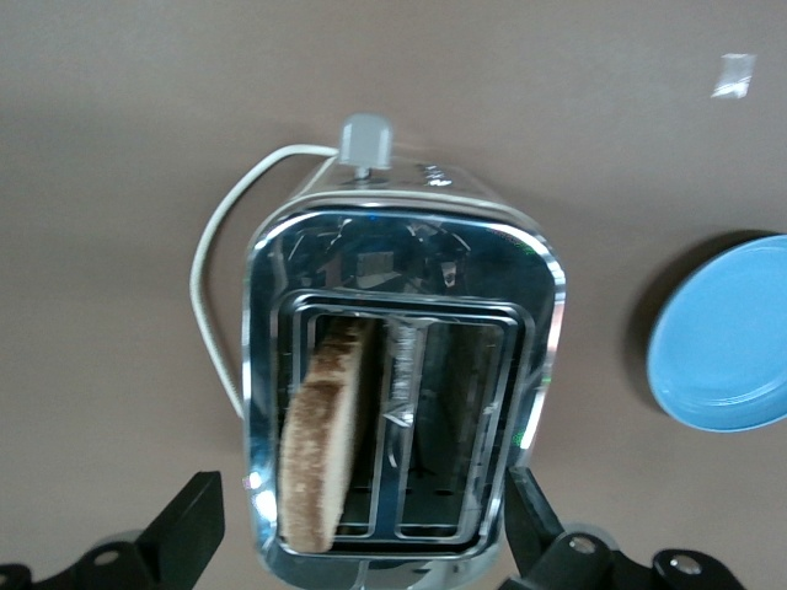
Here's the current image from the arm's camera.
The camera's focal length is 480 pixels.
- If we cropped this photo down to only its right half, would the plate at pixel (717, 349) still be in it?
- Yes.
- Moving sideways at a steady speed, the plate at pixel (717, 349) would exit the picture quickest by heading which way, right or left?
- Right.
